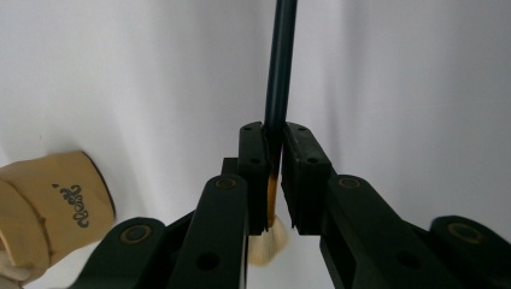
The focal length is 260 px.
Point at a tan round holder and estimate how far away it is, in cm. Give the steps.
Pixel: (52, 205)
Endpoints: (39, 158), (61, 258)
Size in pixels = √((61 - 39)² + (258 - 158)²) = 102 px
Actual size ≈ 7.2 cm
Distance = focal length · actual size / size in pixels = 260 · 7.2 / 102 = 18.4 cm
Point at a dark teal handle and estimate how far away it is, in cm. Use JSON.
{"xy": [280, 72], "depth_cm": 8.7}
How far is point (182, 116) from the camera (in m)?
0.184
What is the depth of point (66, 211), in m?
0.179
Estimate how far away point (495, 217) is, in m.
0.162
